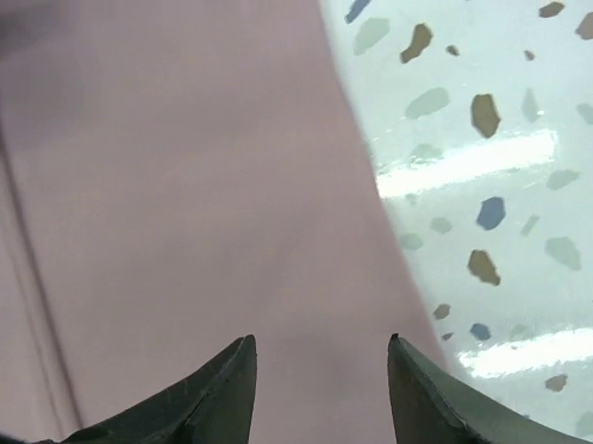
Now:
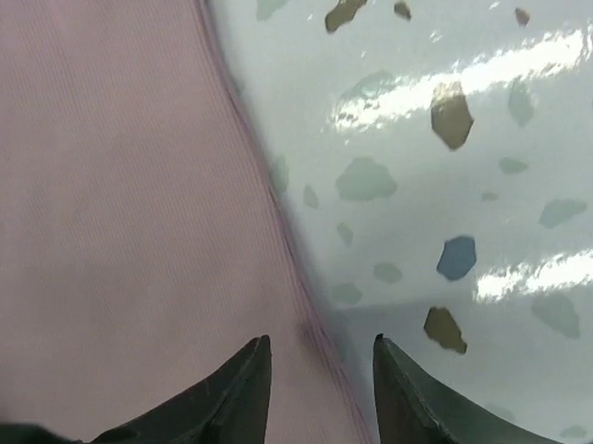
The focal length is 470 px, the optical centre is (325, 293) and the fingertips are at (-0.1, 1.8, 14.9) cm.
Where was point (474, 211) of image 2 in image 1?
[502, 180]
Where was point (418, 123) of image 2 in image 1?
[463, 121]
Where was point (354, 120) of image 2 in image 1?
[419, 120]
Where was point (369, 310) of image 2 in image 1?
[428, 253]
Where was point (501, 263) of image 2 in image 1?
[523, 216]
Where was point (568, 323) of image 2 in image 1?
[572, 258]
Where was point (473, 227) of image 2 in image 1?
[502, 191]
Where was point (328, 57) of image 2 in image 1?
[402, 79]
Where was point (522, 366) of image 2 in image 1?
[540, 293]
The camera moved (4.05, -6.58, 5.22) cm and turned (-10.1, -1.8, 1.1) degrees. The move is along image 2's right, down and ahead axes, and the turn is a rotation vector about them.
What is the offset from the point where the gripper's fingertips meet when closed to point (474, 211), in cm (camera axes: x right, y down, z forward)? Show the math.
In image 1: (502, 180)
Lens distortion: small
With the camera's turn undone = (502, 180) rotated by (10.1, 1.8, -1.1) degrees = (528, 81)
Disparity in y = 81 - 211 = -130 px
Pixels from centre = 81 - 293 = -212 px
Depth = (focal length * move down - pixels from centre * move ahead) / disparity = (470 * (-6.58) - (-212) * 5.22) / (-130) = (-3092.6 - (-1106.64)) / (-130) = -1985.96 / (-130) = 15.3 cm
Right of the camera = (x - centre x) * depth / focal length = (474 - 325) * 15.3 / 470 = 4.9 cm
Down from the camera = (y - centre y) * depth / focal length = (211 - 293) * 15.3 / 470 = -2.7 cm
Offset = (right, down, depth) - fingertips = (4.9, -2.7, 15.3) - (-0.1, 1.8, 14.9) = (5.0, -4.5, 0.4) cm
Between the fingers? no
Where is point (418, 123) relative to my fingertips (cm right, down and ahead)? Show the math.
In image 1: (463, 121)
Lens distortion: small
With the camera's turn undone = (463, 121) rotated by (10.1, 1.8, -1.1) degrees = (488, 14)
Disparity in y = 14 - 123 = -109 px
Pixels from centre = 14 - 293 = -279 px
Depth = (focal length * move down - pixels from centre * move ahead) / disparity = (470 * (-6.58) - (-279) * 5.22) / (-109) = (-3092.6 - (-1456.38)) / (-109) = -1636.22 / (-109) = 15.0 cm
Right of the camera = (x - centre x) * depth / focal length = (418 - 325) * 15.0 / 470 = 3.0 cm
Down from the camera = (y - centre y) * depth / focal length = (123 - 293) * 15.0 / 470 = -5.4 cm
Offset = (right, down, depth) - fingertips = (3.0, -5.4, 15.0) - (-0.1, 1.8, 14.9) = (3.1, -7.2, 0.1) cm
Between the fingers? no
